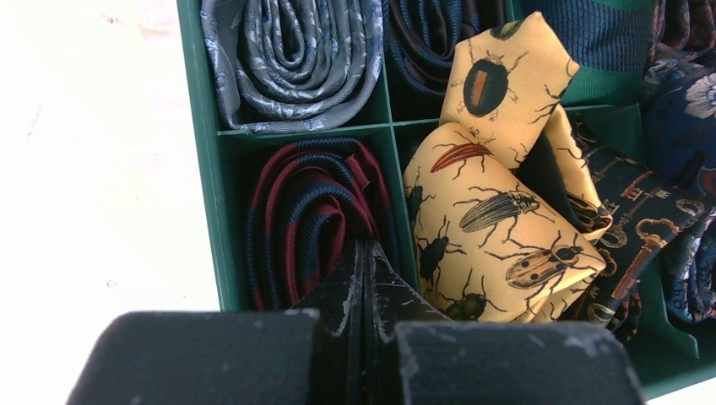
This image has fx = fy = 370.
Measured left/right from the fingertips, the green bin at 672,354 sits 6 inches to the right.
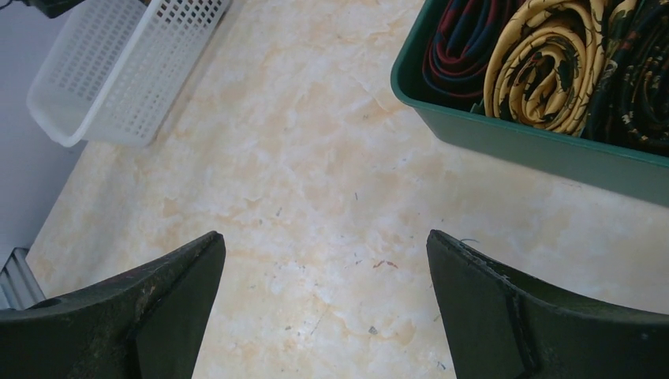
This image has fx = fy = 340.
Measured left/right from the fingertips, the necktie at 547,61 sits 5 inches to the right.
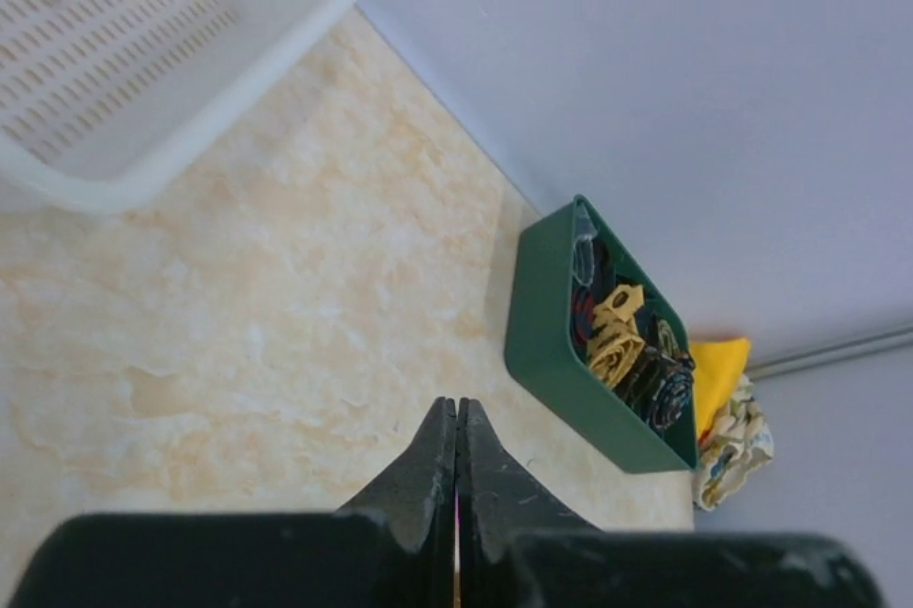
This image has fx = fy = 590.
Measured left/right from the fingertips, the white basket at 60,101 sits 9 inches to the left.
